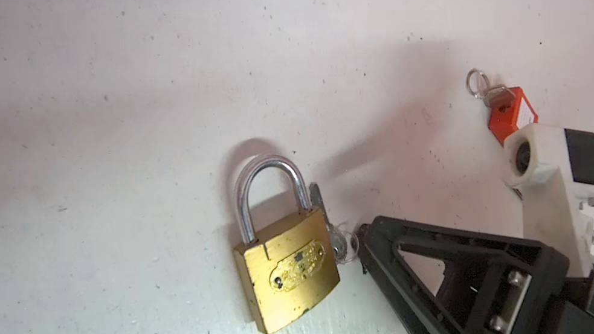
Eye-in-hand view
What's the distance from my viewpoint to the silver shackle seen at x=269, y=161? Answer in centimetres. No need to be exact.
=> About 19 cm from the camera.
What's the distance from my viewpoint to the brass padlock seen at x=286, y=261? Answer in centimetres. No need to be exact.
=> About 19 cm from the camera.
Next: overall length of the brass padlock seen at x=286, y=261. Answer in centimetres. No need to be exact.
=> Maybe 7 cm.
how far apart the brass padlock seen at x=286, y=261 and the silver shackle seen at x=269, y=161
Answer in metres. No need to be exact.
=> About 0.04 m apart.
